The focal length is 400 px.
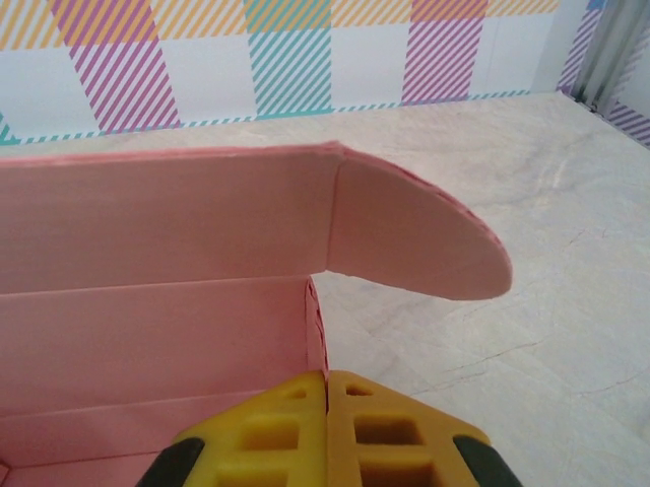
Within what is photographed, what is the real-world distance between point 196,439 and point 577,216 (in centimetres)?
33.7

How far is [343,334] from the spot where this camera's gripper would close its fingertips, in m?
0.14

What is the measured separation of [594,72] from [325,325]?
49.2cm

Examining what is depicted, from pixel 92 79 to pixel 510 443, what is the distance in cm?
46.5

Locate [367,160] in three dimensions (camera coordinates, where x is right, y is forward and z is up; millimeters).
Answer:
(9, 79, 17)

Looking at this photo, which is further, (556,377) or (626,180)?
(626,180)

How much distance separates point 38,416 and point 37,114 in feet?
1.25

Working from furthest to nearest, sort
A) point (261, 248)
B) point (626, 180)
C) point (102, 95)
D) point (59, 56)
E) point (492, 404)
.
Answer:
point (102, 95), point (59, 56), point (626, 180), point (492, 404), point (261, 248)

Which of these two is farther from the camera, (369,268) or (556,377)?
(556,377)

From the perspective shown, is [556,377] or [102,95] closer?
[556,377]

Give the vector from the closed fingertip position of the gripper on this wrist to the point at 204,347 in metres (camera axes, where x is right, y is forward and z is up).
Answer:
(-0.038, 0.033, 0.003)

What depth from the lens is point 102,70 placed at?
0.40 meters

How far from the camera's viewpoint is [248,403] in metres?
0.07

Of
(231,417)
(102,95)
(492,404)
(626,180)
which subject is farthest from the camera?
(102,95)

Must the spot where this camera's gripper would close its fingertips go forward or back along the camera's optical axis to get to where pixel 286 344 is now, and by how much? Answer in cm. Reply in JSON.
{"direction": "forward", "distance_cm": 3.5}

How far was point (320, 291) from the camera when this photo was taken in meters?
0.26

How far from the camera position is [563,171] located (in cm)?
35.5

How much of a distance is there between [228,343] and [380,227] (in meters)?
0.07

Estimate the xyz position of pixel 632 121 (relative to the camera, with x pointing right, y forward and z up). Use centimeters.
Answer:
(37.8, 47.8, 15.0)

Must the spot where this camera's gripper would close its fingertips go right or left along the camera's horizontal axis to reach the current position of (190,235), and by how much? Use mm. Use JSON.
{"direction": "left", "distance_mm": 31}

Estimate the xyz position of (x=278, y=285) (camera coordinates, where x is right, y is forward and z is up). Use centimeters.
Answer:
(-1.1, 10.7, -1.1)

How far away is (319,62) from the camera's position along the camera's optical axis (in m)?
0.43

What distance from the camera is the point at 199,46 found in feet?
1.31

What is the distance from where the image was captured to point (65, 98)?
406mm

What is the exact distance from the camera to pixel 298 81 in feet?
1.45

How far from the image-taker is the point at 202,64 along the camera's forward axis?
0.41 m

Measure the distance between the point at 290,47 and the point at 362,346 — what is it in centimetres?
33.1
